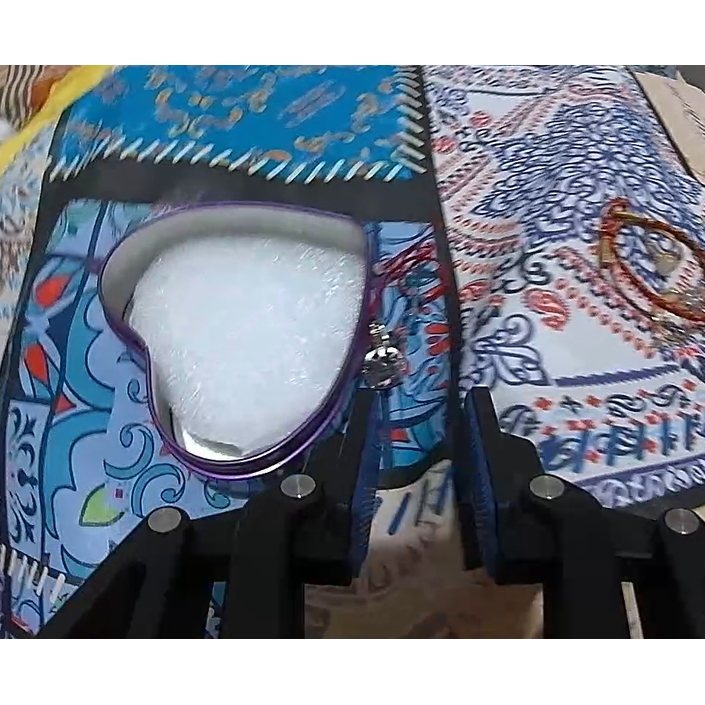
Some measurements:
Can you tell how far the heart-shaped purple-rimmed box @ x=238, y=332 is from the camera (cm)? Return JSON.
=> {"value_cm": 14.2}
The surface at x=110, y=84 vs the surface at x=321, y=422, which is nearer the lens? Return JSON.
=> {"value": "surface at x=321, y=422"}
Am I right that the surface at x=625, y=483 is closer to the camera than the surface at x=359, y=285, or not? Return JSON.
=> {"value": true}
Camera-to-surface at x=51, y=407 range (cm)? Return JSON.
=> {"value_cm": 15.1}
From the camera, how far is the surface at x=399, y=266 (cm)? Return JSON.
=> {"value_cm": 18.7}
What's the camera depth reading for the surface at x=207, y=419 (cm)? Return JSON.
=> {"value_cm": 12.9}
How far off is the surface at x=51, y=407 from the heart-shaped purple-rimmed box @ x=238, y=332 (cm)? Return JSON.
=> {"value_cm": 9.2}
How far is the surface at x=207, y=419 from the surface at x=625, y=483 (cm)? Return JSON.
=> {"value_cm": 11.9}
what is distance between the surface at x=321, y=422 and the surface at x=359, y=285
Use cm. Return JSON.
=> {"value_cm": 4.9}
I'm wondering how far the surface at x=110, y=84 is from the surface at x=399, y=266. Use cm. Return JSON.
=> {"value_cm": 21.2}
